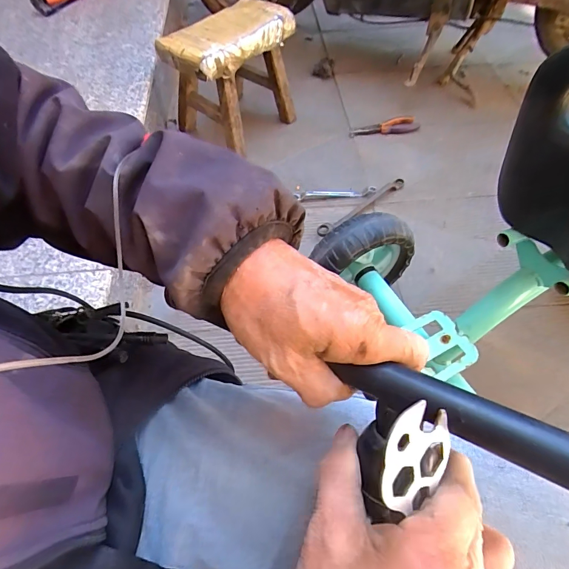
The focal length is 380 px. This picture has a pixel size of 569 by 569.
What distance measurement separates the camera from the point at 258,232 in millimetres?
207

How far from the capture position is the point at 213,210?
0.193 metres

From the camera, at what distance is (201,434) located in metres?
0.280

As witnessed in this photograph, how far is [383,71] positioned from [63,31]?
86.2cm

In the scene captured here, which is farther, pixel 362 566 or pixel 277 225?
pixel 277 225

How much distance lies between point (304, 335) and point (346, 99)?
1.024 m

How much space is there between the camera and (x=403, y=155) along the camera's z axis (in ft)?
2.946

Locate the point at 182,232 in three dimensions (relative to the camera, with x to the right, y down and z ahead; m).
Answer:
(-0.053, -0.027, 0.200)

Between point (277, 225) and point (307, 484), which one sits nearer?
point (277, 225)

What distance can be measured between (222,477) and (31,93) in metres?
0.283

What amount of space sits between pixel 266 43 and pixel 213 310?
2.604ft

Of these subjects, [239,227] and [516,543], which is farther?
[516,543]

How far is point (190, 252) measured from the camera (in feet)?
0.638

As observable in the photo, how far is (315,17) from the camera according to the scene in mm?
1204

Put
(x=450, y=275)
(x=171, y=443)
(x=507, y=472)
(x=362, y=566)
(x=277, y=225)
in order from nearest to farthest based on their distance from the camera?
(x=362, y=566)
(x=277, y=225)
(x=507, y=472)
(x=171, y=443)
(x=450, y=275)

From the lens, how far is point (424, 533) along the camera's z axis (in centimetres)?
16.2

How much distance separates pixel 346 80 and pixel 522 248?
0.842 metres

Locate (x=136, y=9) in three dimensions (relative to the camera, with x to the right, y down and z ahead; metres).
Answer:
(-0.384, -0.715, 1.000)

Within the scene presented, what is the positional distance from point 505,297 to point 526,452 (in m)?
0.354

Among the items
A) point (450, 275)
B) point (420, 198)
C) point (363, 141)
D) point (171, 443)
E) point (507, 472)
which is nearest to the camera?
point (507, 472)

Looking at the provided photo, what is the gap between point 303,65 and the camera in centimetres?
117.8

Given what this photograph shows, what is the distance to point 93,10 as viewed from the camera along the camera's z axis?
102.1 cm

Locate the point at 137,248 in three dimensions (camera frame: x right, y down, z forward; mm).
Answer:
(-86, -21, 226)
